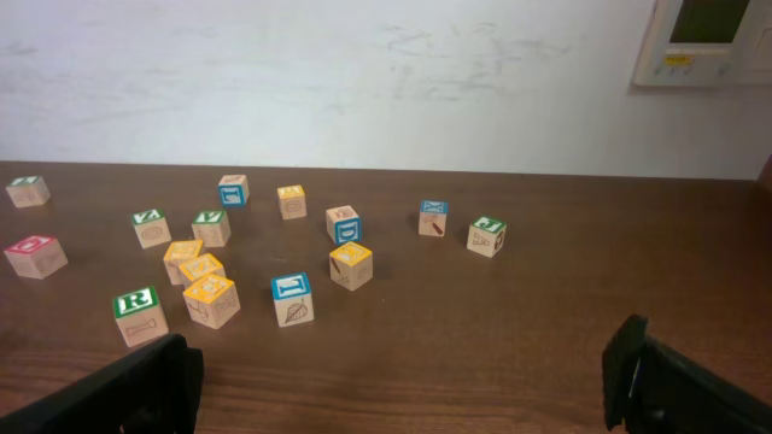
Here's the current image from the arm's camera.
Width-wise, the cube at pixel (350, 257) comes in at four centimetres.
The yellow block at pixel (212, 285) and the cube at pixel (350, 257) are twelve centimetres apart.
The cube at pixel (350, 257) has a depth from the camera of thirty-seven centimetres.
